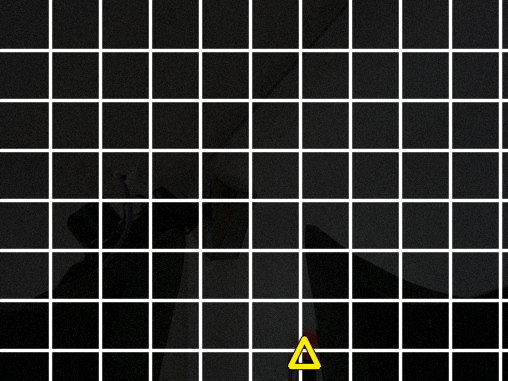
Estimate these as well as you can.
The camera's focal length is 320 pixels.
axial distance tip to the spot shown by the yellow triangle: 2.8 centimeters
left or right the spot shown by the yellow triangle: right
